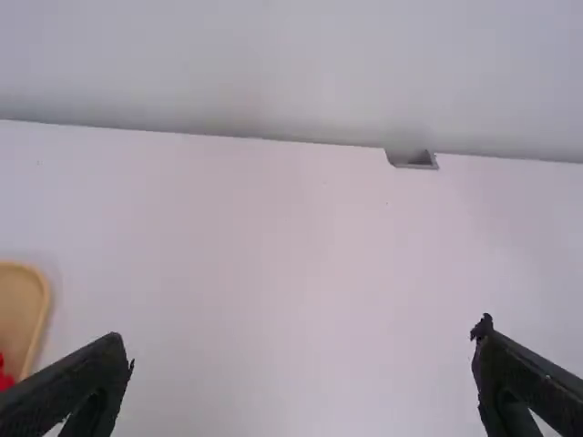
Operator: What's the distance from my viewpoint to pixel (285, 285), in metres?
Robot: About 0.305 metres from the camera.
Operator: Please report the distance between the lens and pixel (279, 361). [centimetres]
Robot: Looks like 26.7 centimetres.
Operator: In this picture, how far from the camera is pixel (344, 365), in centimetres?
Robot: Somewhere near 27.5 centimetres.
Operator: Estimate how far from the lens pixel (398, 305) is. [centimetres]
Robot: The depth is 31.5 centimetres.
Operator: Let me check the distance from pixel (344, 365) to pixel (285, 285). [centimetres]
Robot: Straight line: 8.0 centimetres.
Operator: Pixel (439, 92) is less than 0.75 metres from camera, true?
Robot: Yep.
